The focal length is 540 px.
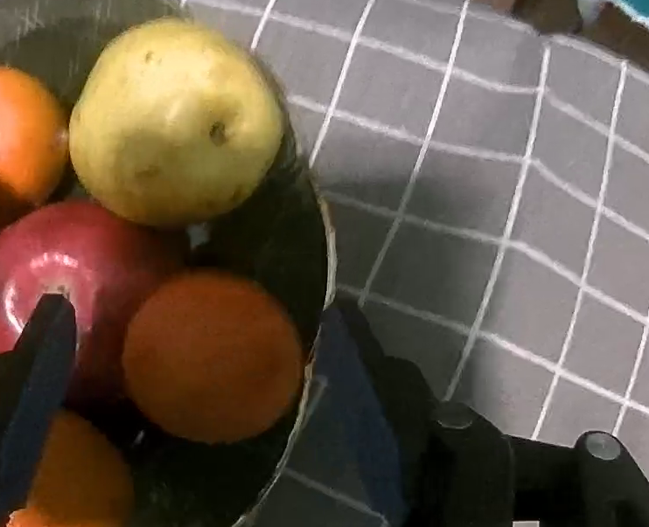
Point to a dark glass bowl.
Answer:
[208, 493]

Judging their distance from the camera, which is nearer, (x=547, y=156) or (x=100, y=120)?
(x=100, y=120)

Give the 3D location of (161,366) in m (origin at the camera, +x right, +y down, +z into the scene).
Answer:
(-0.038, 0.025, 0.124)

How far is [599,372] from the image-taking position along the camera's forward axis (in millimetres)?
186

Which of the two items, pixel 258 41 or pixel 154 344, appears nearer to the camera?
pixel 154 344

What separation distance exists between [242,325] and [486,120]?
12.9 centimetres

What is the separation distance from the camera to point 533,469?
83 millimetres

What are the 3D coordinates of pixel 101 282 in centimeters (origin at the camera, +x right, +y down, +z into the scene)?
(-6.1, 0.6, 14.0)

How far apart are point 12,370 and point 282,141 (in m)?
0.099

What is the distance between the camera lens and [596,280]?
0.191 metres

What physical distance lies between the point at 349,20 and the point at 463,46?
0.049 metres

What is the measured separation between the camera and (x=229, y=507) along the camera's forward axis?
132 mm

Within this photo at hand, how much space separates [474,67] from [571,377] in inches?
4.93

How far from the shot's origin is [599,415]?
183 mm

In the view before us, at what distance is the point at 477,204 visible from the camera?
0.189 meters

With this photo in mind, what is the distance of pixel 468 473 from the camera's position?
0.074m

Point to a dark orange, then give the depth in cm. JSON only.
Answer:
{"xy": [208, 353], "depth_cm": 12.4}

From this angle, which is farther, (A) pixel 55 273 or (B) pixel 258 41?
(B) pixel 258 41

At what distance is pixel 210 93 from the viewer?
0.126 meters
